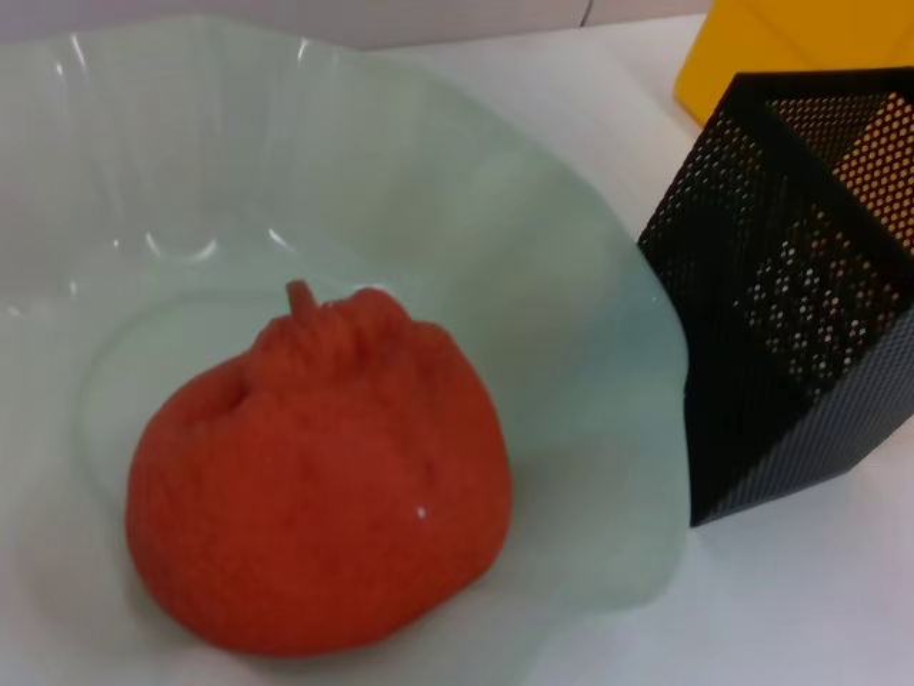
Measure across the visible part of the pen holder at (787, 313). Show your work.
Real size: about 12.7 cm
Opposite edges: (776, 73), (776, 498)
Apparent size = 498 - 73 = 425 px
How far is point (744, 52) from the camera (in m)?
0.377
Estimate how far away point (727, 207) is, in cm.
22.7
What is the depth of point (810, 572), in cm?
26.5
